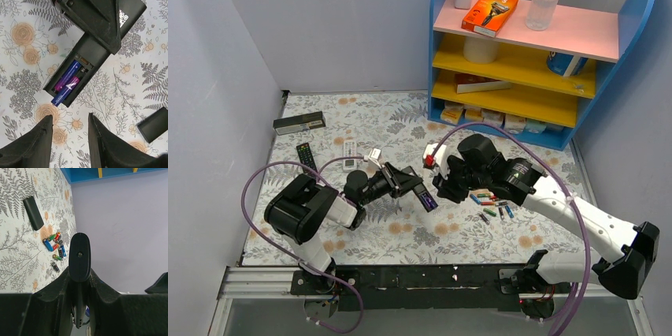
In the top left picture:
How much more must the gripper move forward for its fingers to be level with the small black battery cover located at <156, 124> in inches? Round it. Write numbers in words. four inches
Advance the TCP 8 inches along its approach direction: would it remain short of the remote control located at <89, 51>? nope
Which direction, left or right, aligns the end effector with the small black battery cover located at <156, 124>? right
